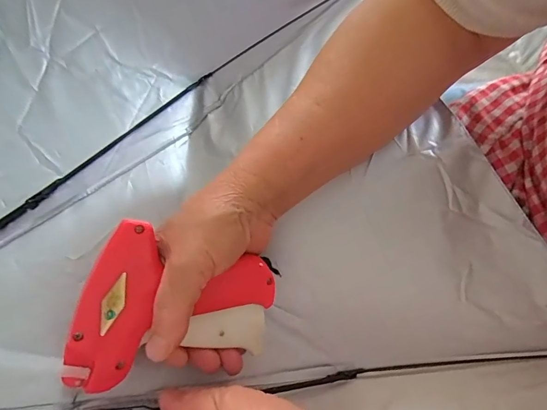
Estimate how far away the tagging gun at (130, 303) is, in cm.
24.6
